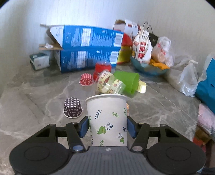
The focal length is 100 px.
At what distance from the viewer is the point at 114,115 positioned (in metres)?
0.121

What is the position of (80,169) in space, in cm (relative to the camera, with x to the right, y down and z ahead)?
(-1.4, 3.8, 4.0)

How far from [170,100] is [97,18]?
0.685m

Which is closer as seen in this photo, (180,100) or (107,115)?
(107,115)

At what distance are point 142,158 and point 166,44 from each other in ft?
1.794

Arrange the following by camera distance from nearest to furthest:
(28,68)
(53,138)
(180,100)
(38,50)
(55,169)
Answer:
1. (55,169)
2. (53,138)
3. (180,100)
4. (28,68)
5. (38,50)

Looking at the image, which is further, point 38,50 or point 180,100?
point 38,50

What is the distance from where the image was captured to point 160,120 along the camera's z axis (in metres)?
0.254

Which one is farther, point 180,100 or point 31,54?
point 31,54

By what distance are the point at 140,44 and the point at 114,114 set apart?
1.483 ft

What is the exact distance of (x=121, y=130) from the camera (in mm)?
122

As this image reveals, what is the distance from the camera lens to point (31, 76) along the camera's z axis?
344mm

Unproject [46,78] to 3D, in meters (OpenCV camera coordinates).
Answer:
(-0.245, -0.068, 0.345)

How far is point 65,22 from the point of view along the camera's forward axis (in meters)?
0.456

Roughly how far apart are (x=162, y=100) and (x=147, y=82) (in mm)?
132

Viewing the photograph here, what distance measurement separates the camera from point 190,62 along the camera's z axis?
0.456m

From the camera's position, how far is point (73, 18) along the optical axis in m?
0.469

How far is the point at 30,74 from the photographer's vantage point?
358 millimetres

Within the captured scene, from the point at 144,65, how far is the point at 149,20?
0.725 meters

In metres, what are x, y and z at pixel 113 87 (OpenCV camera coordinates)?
(0.014, -0.021, 0.271)

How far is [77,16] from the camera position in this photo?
0.469m

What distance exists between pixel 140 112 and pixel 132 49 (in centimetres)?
36.6

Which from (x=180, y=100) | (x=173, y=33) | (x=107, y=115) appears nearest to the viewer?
(x=107, y=115)
